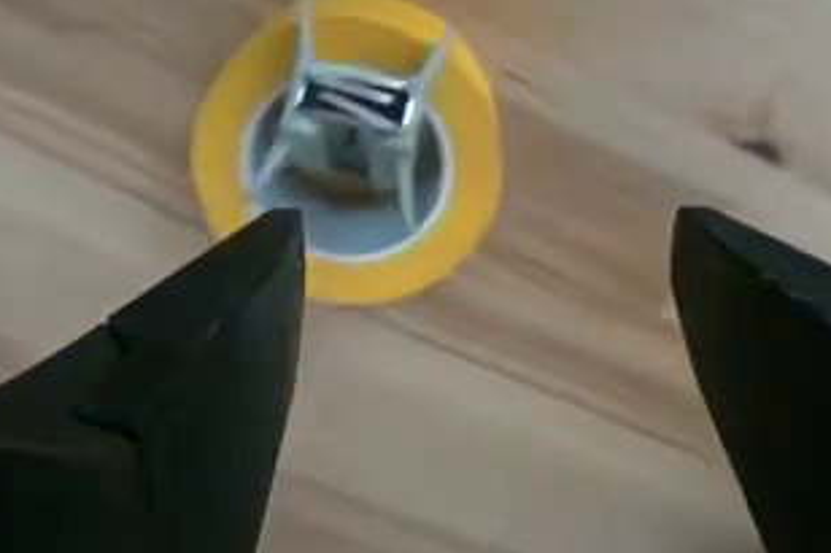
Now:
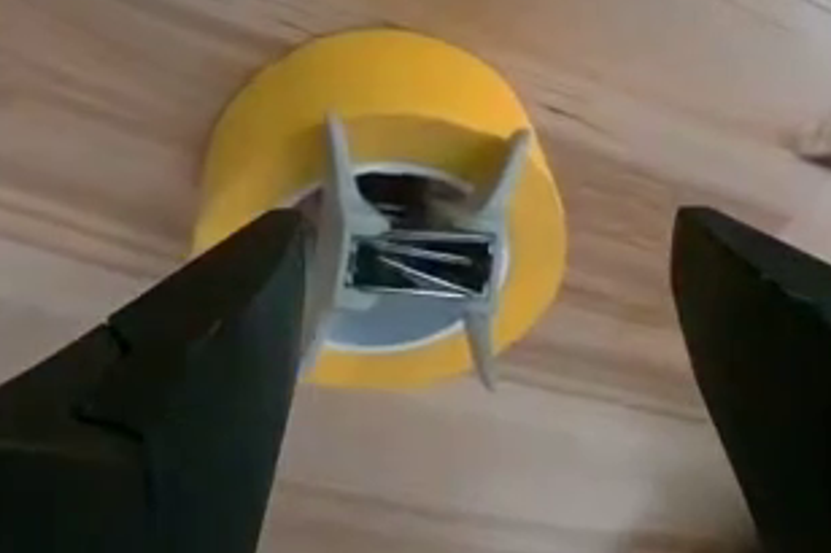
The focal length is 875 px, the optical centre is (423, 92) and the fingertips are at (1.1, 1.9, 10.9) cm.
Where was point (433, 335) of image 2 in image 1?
[386, 250]
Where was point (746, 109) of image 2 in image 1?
[680, 90]
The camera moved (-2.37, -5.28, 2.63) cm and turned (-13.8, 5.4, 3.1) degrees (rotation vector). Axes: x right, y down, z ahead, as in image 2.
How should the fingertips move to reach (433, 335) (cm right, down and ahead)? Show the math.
Same point in image 1: (386, 250)
Lens distortion: small
Without the rotation = (386, 250) rotated by (13.8, -5.4, -3.1) degrees = (306, 42)
Parallax in y = 42 - 335 = -293 px
Pixels from centre = 42 - 92 = -50 px
Depth = (focal length × move down - pixels from centre × move ahead) / parallax = (875 × (-5.28) - (-50) × 2.63) / (-293) = (-4620 - (-131.5)) / (-293) = -4488.5 / (-293) = 15.3 cm
Right of the camera = (x - centre x) × depth / focal length = (433 - 423) × 15.3 / 875 = 0.2 cm
Down from the camera = (y - centre y) × depth / focal length = (335 - 92) × 15.3 / 875 = 4.2 cm
From the fingertips = (right, down, depth) - fingertips = (0.2, 4.2, 15.3) - (1.1, 1.9, 10.9) = (-0.9, 2.3, 4.4) cm
Is that point where the fingertips would close? no
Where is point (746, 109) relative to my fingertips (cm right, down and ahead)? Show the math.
Same point in image 1: (680, 90)
Lens distortion: small
Without the rotation = (680, 90) rotated by (13.8, -5.4, -3.1) degrees = (593, -135)
Parallax in y = -135 - 109 = -244 px
Pixels from centre = -135 - 92 = -227 px
Depth = (focal length × move down - pixels from centre × move ahead) / parallax = (875 × (-5.28) - (-227) × 2.63) / (-244) = (-4620 - (-597.01)) / (-244) = -4022.99 / (-244) = 16.5 cm
Right of the camera = (x - centre x) × depth / focal length = (746 - 423) × 16.5 / 875 = 6.1 cm
Down from the camera = (y - centre y) × depth / focal length = (109 - 92) × 16.5 / 875 = 0.3 cm
From the fingertips = (right, down, depth) - fingertips = (6.1, 0.3, 16.5) - (1.1, 1.9, 10.9) = (5.0, -1.6, 5.6) cm
Is that point where the fingertips would close? no
